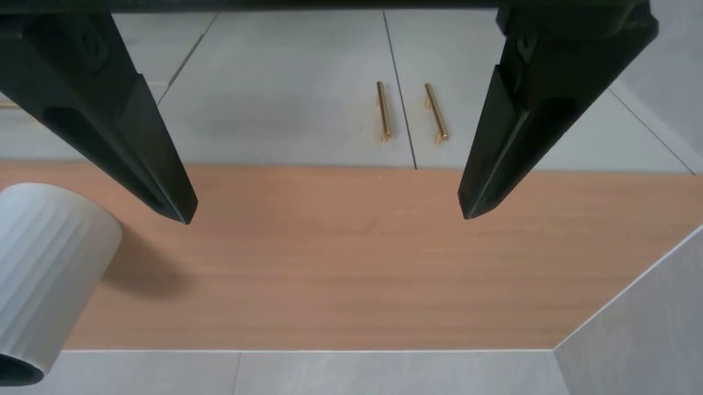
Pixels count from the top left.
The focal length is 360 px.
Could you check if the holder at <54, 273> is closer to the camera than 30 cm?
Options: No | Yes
No
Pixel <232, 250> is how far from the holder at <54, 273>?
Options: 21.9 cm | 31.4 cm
21.9 cm
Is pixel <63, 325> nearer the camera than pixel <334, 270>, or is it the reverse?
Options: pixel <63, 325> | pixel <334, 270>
pixel <63, 325>
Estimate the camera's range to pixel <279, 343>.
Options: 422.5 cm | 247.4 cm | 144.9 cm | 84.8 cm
84.8 cm
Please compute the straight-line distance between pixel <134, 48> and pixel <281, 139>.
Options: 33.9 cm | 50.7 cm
50.7 cm
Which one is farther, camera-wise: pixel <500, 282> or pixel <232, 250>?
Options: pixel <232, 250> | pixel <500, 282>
pixel <500, 282>
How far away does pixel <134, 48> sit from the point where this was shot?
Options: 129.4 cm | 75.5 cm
75.5 cm
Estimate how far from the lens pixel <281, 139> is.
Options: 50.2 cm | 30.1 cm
50.2 cm
